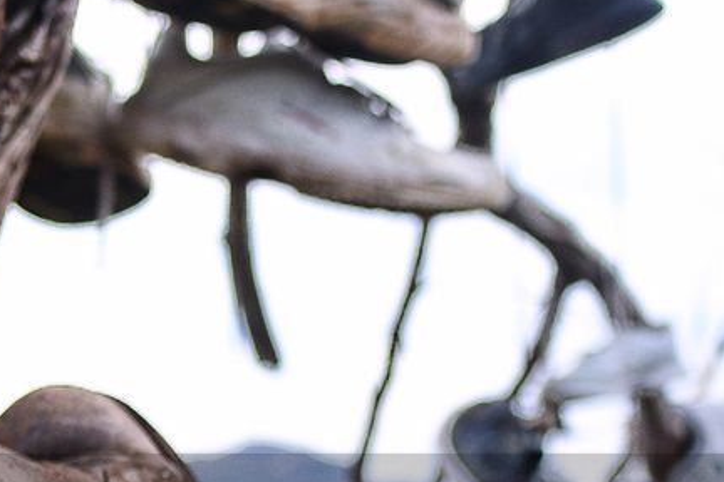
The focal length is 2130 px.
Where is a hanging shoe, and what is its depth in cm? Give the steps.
Position in the image: (299, 136)
Edges: (141, 89), (510, 196)
Span in pixels = sqrt((510 - 141)^2 + (196 - 89)^2) = 384 px
True span ≈ 29.0 cm
Depth = focal length * true span / span in pixels = 2130 * 29.0 / 384 = 160.9 cm
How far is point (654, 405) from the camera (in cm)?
200.8
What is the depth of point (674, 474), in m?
2.009
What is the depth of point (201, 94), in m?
1.604
